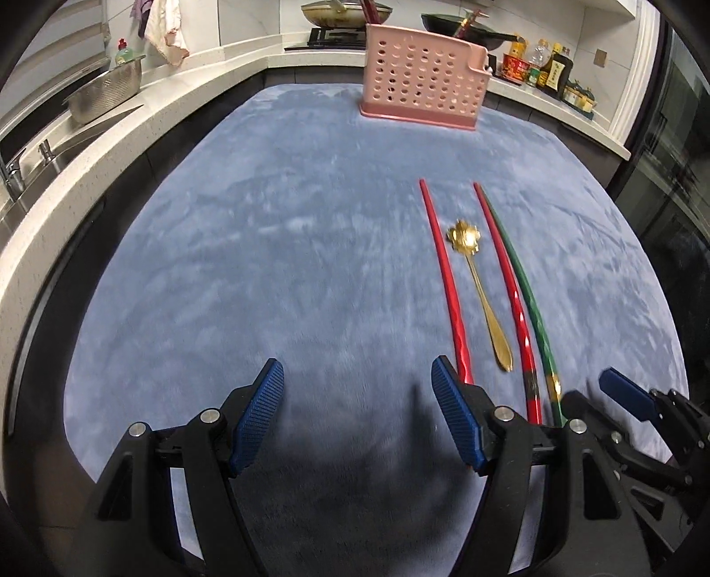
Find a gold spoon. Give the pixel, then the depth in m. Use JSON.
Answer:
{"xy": [482, 293], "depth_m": 0.182}

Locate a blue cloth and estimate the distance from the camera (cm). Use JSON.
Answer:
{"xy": [266, 266], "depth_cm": 18.4}

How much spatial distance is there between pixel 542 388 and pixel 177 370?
9.34 inches

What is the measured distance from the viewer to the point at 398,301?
175 mm

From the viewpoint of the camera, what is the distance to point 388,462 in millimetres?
121

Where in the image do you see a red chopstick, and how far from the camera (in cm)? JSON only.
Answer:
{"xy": [448, 284], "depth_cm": 18.0}

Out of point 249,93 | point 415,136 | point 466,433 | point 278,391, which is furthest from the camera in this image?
point 249,93

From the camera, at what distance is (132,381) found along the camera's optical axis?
0.423ft

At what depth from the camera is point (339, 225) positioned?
209 mm

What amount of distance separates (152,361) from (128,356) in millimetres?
25

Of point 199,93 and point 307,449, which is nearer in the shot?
point 307,449

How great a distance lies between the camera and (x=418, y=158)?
27.9cm

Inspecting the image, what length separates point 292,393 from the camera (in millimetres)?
139

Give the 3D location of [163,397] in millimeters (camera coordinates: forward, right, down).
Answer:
(128, -119, 67)

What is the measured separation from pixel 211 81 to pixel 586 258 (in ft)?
2.079

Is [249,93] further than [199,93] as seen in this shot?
Yes

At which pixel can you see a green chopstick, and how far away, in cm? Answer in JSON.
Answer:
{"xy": [528, 293], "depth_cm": 18.2}

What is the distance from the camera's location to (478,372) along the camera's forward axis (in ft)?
0.493

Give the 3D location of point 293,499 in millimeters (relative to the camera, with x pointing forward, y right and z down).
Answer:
(106, -32, 109)

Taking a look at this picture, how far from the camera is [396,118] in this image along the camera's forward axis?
1.115ft

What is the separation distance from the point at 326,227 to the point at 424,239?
7.7 centimetres
